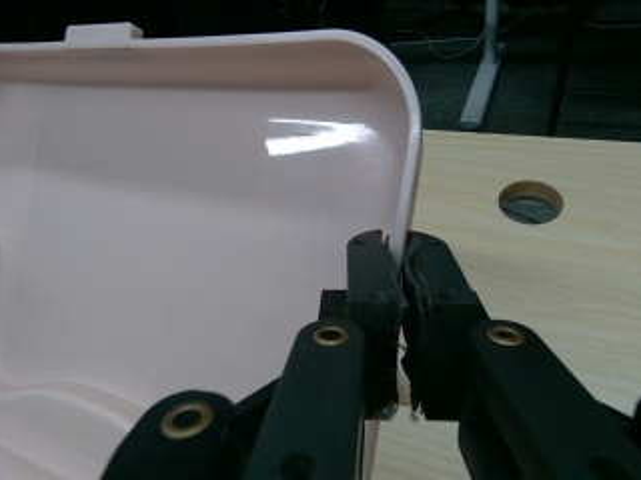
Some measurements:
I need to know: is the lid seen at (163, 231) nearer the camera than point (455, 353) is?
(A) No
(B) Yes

A

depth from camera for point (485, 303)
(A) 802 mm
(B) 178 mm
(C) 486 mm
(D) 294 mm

D

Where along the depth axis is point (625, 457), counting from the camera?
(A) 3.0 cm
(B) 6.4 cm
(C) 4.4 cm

C

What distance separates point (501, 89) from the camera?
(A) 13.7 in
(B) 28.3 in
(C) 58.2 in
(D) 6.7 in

C

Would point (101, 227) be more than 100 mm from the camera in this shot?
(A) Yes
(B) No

A

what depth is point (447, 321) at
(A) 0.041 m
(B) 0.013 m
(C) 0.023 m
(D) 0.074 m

D

